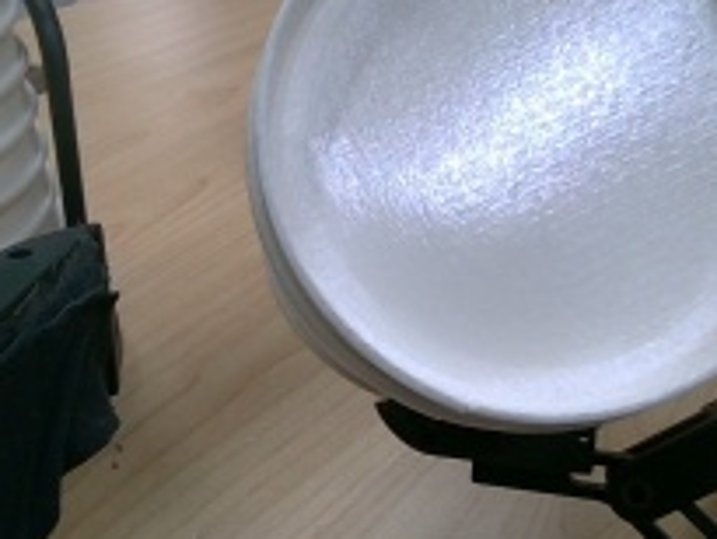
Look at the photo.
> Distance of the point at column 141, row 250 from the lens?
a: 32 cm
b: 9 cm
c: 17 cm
a
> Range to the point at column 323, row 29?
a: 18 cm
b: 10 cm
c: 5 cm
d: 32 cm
b
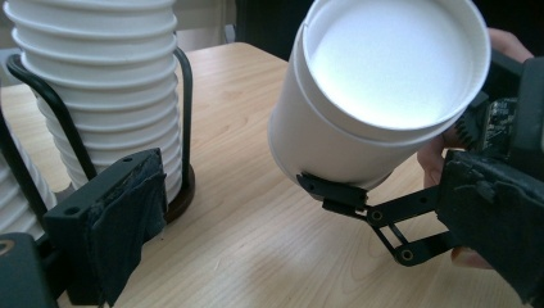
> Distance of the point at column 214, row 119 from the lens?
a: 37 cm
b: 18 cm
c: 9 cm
a
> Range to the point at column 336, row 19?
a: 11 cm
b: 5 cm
a
